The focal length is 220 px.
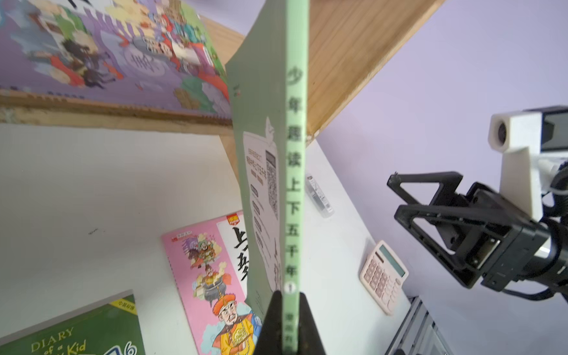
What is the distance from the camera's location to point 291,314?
63 millimetres

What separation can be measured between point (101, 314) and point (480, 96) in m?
0.797

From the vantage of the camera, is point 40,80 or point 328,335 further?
point 328,335

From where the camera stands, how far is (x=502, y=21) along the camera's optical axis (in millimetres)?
468

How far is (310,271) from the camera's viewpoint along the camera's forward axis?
0.474 metres

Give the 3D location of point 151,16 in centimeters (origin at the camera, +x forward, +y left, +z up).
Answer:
(23.6, 14.2, 16.3)

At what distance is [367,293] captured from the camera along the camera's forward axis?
54.2 cm

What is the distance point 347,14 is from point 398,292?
62.5 centimetres

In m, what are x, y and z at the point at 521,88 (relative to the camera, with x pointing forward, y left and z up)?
(0.465, -0.521, 0.182)

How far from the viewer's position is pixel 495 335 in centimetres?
55.8

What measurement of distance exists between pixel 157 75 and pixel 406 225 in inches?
10.64

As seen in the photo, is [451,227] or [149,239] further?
[149,239]

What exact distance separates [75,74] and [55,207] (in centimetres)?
22.3

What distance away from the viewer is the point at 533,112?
17.9 cm

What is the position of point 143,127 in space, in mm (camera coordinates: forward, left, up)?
(180, 115, 39)

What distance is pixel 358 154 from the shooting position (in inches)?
28.62

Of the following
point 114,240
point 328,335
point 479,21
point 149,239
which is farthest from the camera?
point 479,21

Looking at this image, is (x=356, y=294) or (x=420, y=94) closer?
(x=356, y=294)

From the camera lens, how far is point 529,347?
1.699ft

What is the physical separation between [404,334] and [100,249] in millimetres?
657

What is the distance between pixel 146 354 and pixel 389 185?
1.173ft

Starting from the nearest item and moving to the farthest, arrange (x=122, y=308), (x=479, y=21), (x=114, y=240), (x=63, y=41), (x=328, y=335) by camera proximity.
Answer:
(x=63, y=41) → (x=122, y=308) → (x=114, y=240) → (x=328, y=335) → (x=479, y=21)

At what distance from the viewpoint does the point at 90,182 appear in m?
0.325
